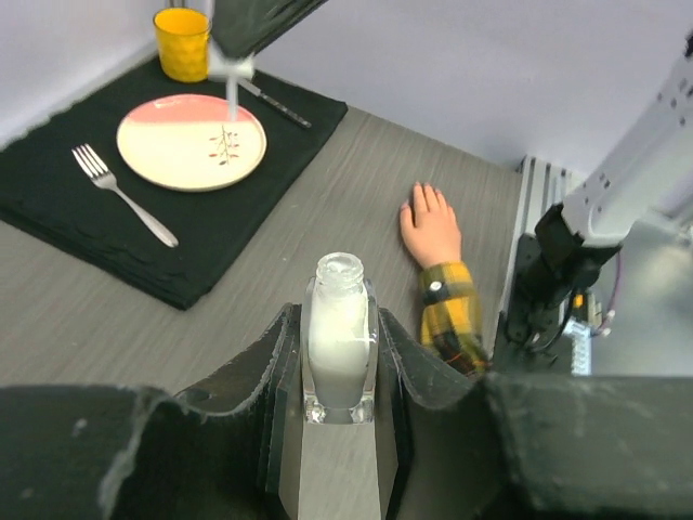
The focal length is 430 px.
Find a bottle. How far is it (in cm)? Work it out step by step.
Location: (340, 309)
Edge pixels: (338, 252), (338, 423)
Apparent span = 423 - 252 = 171 px
Physical span ≈ 4.8 cm
Depth = focal length * physical span / apparent span = 430 * 4.8 / 171 = 12.1 cm
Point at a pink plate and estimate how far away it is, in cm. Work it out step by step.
Location: (179, 141)
Edge pixels: (117, 143), (265, 143)
Apparent span = 265 - 117 = 148 px
Physical span ≈ 20.6 cm
Depth = focal length * physical span / apparent span = 430 * 20.6 / 148 = 59.9 cm
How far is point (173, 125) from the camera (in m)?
0.64
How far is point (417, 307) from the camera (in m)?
0.55
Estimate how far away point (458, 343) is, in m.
0.48
